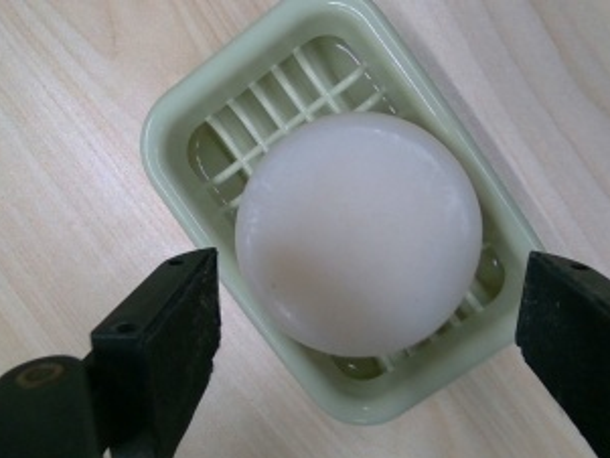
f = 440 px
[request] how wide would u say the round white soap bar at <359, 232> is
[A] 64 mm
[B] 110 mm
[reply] [A] 64 mm
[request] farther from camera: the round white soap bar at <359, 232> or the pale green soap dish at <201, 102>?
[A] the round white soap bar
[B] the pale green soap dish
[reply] [B] the pale green soap dish
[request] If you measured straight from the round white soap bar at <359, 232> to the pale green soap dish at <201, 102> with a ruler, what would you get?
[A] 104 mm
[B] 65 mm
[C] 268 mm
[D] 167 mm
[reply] [B] 65 mm
